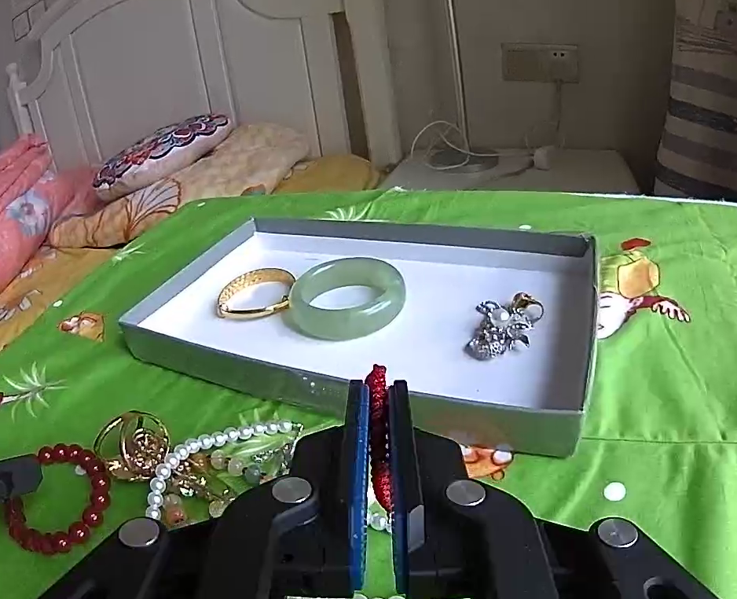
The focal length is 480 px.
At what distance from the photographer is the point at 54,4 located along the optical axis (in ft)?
3.795

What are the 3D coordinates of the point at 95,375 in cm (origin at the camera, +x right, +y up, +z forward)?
(-19.5, -5.6, 30.5)

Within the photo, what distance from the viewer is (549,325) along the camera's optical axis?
0.929 ft

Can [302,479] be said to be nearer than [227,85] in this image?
Yes

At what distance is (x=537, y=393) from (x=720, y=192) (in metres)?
0.669

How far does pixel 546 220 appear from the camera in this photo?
40.7 cm

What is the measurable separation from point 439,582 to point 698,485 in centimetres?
18.0

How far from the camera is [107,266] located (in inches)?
18.28

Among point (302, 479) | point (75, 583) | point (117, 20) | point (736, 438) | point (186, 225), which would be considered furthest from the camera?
point (117, 20)

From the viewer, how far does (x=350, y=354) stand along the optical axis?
292 millimetres

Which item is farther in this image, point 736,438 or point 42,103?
point 42,103

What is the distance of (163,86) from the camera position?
1.235 metres

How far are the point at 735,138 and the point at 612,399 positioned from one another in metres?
0.659

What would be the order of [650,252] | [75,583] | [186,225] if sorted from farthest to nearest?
[186,225] → [650,252] → [75,583]

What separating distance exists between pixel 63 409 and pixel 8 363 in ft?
0.376

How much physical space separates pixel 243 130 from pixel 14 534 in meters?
1.094

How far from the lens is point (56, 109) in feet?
4.661

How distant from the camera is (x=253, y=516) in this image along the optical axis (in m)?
0.070

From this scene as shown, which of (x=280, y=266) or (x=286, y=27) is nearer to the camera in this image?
(x=280, y=266)

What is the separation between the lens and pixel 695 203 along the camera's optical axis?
396 millimetres

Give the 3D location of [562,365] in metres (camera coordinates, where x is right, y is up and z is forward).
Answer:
(0.107, -0.037, 0.251)

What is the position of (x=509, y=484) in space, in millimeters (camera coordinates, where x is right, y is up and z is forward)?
(62, -83, 199)

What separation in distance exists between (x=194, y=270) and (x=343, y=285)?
0.120 m
